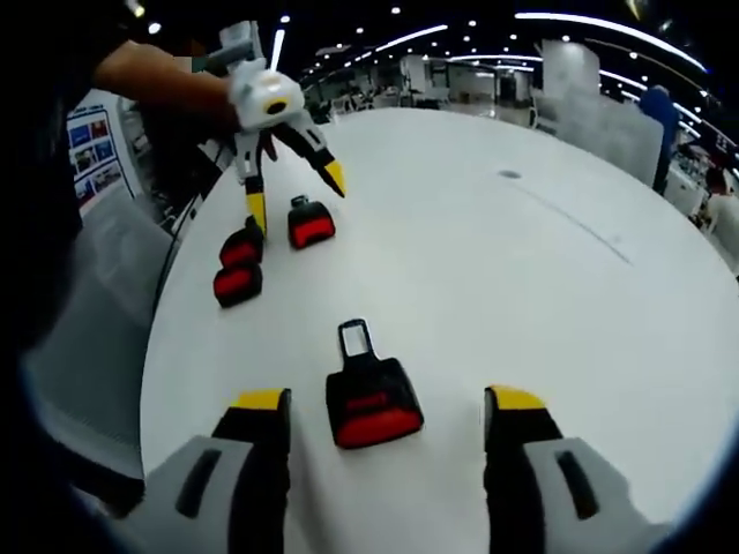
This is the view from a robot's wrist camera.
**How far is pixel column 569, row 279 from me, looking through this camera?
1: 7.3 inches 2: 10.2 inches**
1: 7.3 inches

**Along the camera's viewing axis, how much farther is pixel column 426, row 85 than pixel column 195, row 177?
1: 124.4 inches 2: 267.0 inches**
1: 124.4 inches

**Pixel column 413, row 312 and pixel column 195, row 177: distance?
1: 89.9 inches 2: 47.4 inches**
2: 47.4 inches

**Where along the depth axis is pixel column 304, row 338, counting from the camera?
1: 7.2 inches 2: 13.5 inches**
1: 7.2 inches

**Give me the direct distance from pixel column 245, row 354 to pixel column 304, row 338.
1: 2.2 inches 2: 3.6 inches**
1: 2.2 inches

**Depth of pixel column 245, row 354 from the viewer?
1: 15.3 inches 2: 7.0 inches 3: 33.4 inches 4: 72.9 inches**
2: 7.0 inches

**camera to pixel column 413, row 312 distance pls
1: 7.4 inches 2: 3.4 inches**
1: 7.4 inches

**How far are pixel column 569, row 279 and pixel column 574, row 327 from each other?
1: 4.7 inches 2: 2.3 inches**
2: 2.3 inches

